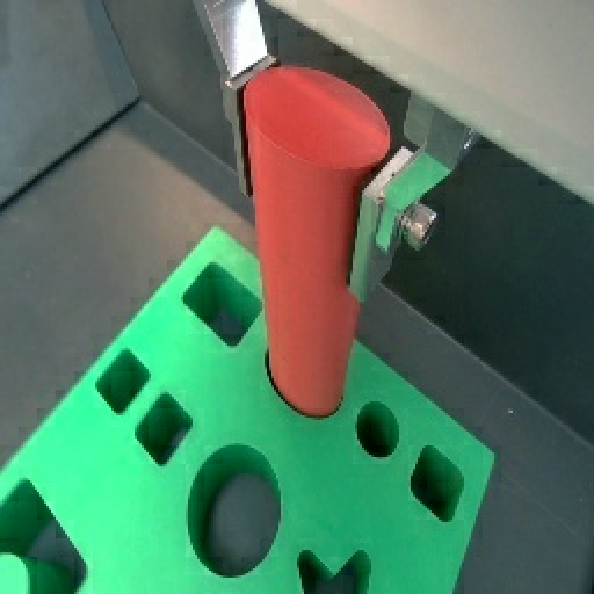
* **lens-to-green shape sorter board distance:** 20.4 cm.
